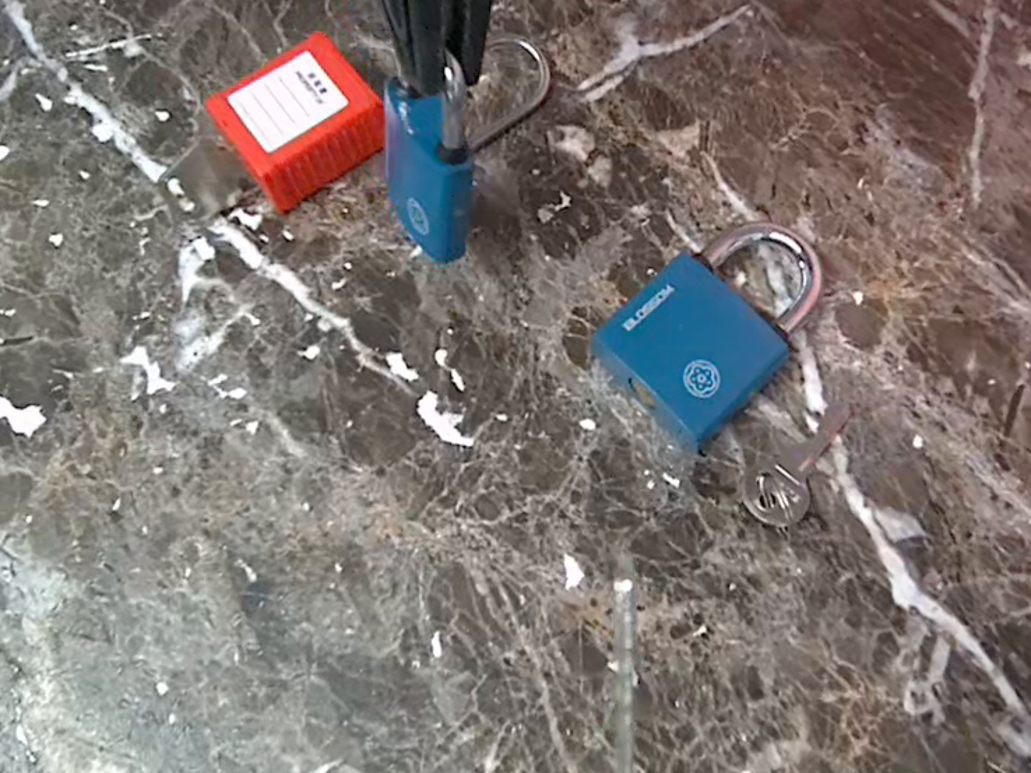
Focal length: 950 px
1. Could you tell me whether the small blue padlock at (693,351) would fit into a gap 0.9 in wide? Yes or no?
No.
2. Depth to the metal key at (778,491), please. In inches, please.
About 10.4 in.
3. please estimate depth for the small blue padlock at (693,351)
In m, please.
About 0.270 m.
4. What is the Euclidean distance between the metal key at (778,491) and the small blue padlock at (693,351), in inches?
About 1.7 in.
